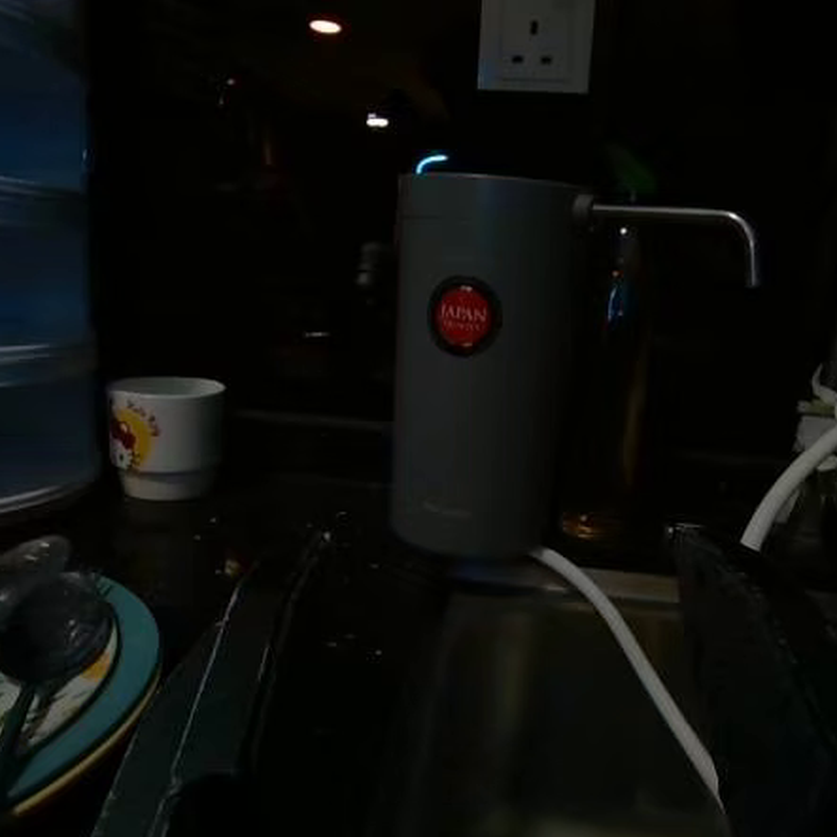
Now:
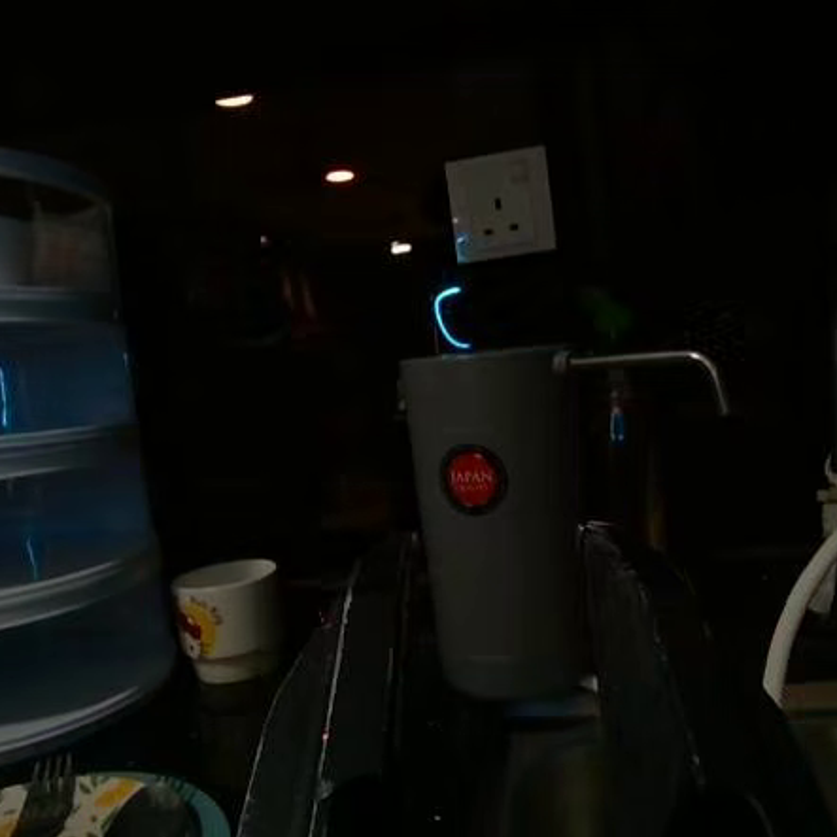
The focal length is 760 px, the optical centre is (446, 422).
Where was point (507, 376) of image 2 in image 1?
[521, 212]
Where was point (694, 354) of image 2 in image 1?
[733, 215]
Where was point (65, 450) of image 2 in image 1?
[1, 203]
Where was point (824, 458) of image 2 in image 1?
[812, 371]
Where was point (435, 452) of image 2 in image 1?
[428, 281]
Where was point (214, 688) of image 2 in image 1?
[140, 503]
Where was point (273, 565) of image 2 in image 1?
[221, 386]
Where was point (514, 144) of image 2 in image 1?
out of view
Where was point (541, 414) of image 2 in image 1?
[548, 262]
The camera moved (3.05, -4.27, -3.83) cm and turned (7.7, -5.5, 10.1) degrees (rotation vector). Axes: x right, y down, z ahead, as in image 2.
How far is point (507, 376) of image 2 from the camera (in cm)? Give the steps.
Same point in image 1: (521, 212)
Lens distortion: small
Corrected for the turn = (521, 212) rotated by (-7.7, 5.5, -10.1) degrees = (563, 300)
Disparity in y = 300 - 376 = -76 px
Pixels from centre = 300 - 422 = -122 px
Depth = (focal length · move down - pixels from centre · move ahead) / disparity = (760 · (-4.27) - (-122) · (-3.83)) / (-76) = (-3245.2 - 467.26) / (-76) = -3712.46 / (-76) = 48.8 cm
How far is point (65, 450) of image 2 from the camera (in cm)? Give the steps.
Same point in image 1: (1, 203)
Lens distortion: small
Corrected for the turn = (1, 203) rotated by (-7.7, 5.5, -10.1) degrees = (82, 386)
Disparity in y = 386 - 450 = -64 px
Pixels from centre = 386 - 422 = -36 px
Depth = (focal length · move down - pixels from centre · move ahead) / disparity = (760 · (-4.27) - (-36) · (-3.83)) / (-64) = (-3245.2 - 137.88) / (-64) = -3383.08 / (-64) = 52.9 cm
